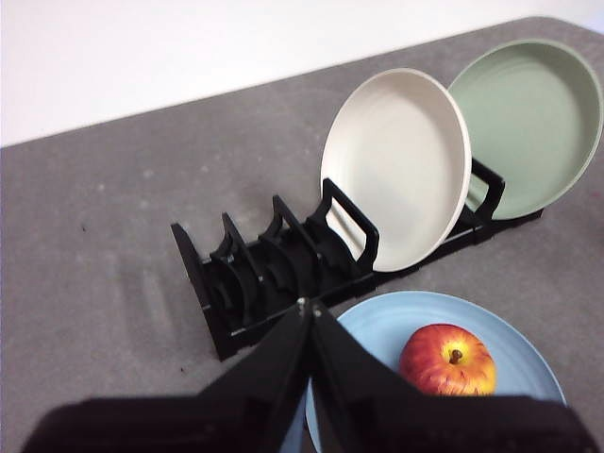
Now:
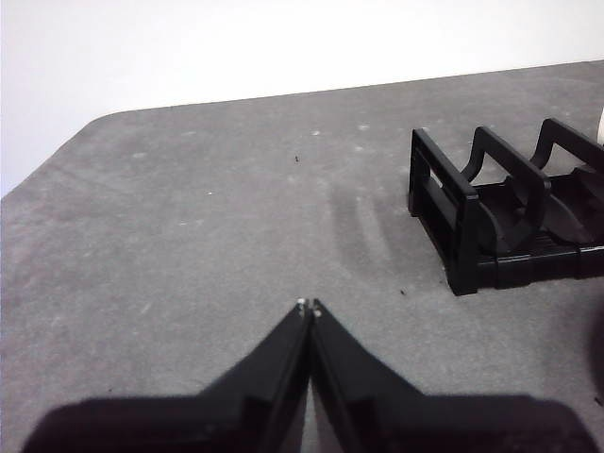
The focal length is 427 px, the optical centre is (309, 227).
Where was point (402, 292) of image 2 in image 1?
[182, 369]
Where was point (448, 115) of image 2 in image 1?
[224, 149]
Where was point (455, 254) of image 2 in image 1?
[212, 335]
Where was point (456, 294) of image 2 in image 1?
[221, 360]
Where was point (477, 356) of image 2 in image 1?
hidden
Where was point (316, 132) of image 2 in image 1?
[101, 187]
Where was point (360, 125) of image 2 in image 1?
[145, 172]
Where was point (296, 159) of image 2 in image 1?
[83, 228]
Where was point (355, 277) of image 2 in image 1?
[143, 364]
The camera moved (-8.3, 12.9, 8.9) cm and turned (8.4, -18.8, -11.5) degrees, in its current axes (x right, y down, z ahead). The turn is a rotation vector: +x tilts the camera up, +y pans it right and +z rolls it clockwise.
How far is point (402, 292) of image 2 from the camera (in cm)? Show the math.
In image 1: (182, 369)
Lens distortion: small
With the camera's turn undone = (182, 369) rotated by (-8.4, 18.8, 11.5) degrees = (290, 418)
Parallax in y = 418 - 292 = 126 px
Pixels from centre = 418 - 227 = 191 px
Depth = (focal length * move down - pixels from centre * move ahead) / parallax = (427 * 12.9 - 191 * 8.9) / 126 = (5508.3 - 1699.9) / 126 = 3808.4 / 126 = 30.2 cm
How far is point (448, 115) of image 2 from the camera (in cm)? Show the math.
In image 1: (224, 149)
Lens distortion: small
With the camera's turn undone = (224, 149) rotated by (-8.4, 18.8, 11.5) degrees = (376, 212)
Parallax in y = 212 - 115 = 97 px
Pixels from centre = 212 - 227 = -15 px
Depth = (focal length * move down - pixels from centre * move ahead) / parallax = (427 * 12.9 - (-15) * 8.9) / 97 = (5508.3 - (-133.5)) / 97 = 5641.8 / 97 = 58.2 cm
